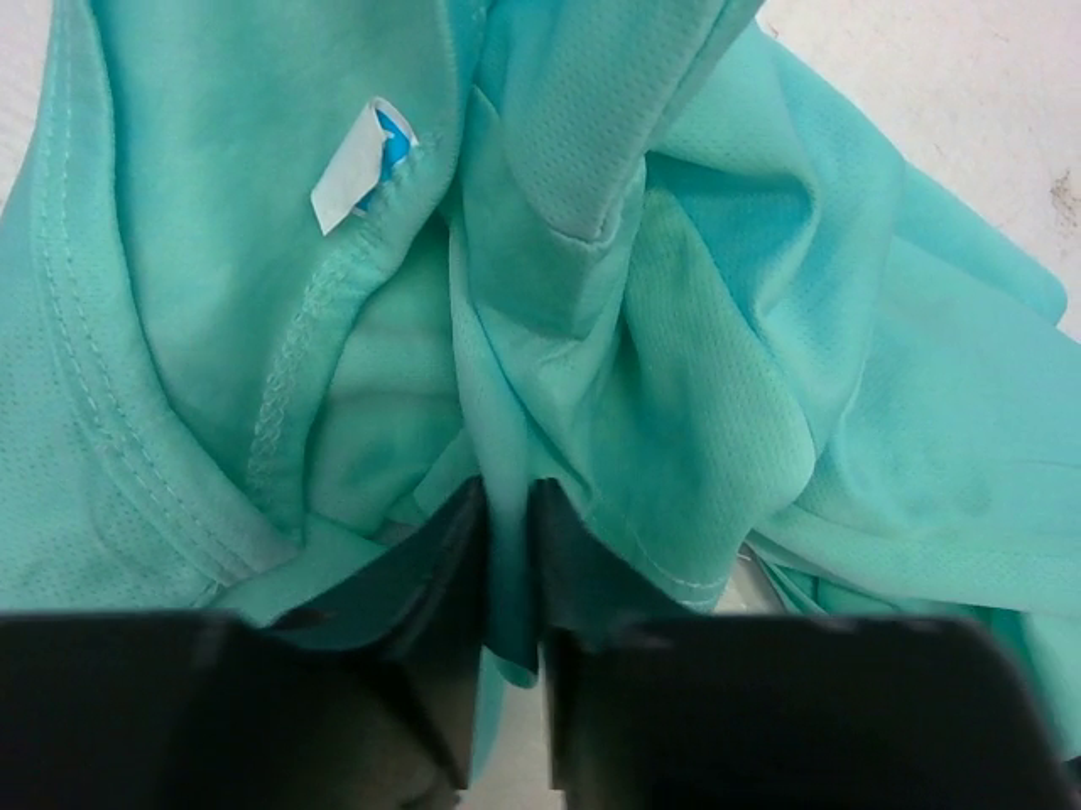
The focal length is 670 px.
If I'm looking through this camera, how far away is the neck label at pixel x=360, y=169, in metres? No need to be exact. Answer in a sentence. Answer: The neck label at pixel x=360, y=169 lies at roughly 0.13 metres from the camera.
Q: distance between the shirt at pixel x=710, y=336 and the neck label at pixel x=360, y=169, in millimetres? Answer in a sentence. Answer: The straight-line distance between the shirt at pixel x=710, y=336 and the neck label at pixel x=360, y=169 is 75 millimetres.
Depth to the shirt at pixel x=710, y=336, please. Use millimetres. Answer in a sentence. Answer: The camera sees the shirt at pixel x=710, y=336 at a depth of 129 millimetres.
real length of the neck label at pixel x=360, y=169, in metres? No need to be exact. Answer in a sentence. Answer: The physical length of the neck label at pixel x=360, y=169 comes to roughly 0.03 metres.
